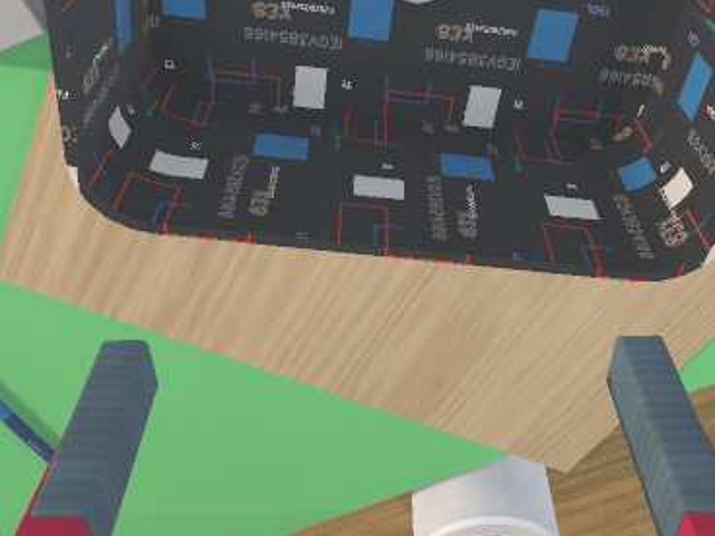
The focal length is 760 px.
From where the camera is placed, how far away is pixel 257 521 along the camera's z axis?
0.492 m

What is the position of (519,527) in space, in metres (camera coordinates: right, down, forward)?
(0.094, 0.149, 0.452)

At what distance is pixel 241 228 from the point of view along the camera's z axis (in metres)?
0.235

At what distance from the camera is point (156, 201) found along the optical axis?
24.1 centimetres

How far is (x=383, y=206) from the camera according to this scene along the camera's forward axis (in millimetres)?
253

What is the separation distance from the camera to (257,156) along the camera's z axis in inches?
10.53

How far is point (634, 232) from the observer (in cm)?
25.6

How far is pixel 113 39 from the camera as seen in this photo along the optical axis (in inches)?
9.32

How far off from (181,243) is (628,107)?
0.201 metres

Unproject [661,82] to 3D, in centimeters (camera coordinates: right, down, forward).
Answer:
(11.5, -7.0, 28.2)

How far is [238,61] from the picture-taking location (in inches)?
11.27
